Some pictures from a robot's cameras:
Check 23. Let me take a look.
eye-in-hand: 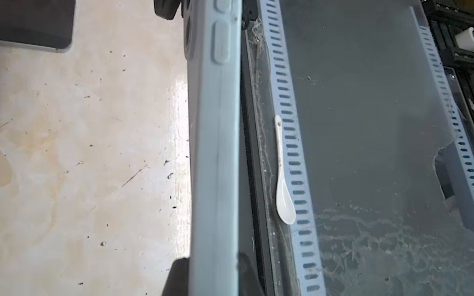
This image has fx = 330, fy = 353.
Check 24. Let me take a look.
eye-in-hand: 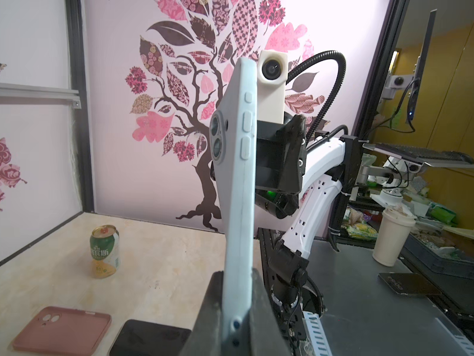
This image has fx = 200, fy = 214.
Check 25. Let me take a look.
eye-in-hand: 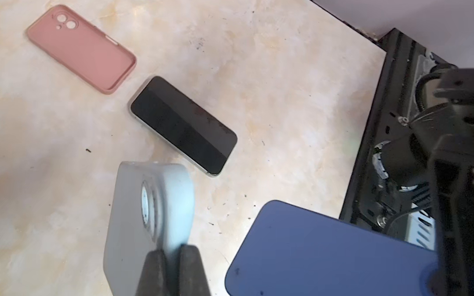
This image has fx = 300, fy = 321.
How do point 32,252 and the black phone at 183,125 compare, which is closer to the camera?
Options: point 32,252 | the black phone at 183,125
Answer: point 32,252
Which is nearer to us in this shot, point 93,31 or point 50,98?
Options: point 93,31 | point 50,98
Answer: point 50,98
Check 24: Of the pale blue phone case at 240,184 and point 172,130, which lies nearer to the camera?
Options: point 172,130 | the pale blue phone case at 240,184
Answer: the pale blue phone case at 240,184
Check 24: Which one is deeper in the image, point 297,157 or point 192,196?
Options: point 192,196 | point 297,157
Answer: point 192,196
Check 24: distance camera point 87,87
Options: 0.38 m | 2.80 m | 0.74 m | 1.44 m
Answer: 0.74 m
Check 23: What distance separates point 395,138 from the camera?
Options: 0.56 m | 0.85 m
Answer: 0.56 m
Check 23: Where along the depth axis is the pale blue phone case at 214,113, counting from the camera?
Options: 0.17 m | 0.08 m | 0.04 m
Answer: 0.08 m
